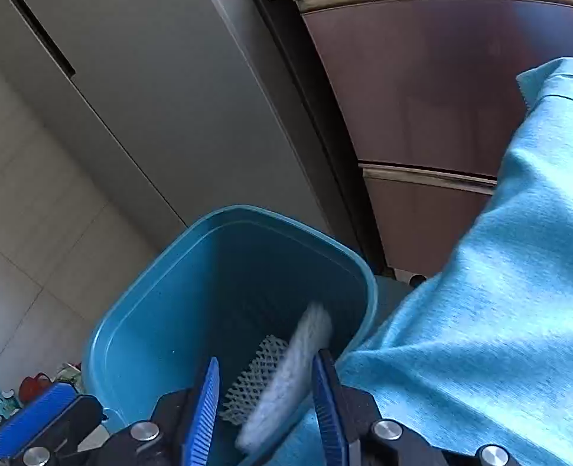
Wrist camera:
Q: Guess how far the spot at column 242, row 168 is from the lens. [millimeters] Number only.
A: 694
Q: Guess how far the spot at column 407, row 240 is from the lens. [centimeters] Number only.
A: 73.9
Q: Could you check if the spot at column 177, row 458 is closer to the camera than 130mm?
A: Yes.
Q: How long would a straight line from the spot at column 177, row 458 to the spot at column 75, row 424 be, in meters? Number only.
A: 0.092
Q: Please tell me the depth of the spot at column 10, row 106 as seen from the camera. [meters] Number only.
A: 0.908
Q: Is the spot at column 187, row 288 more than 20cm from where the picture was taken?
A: Yes.
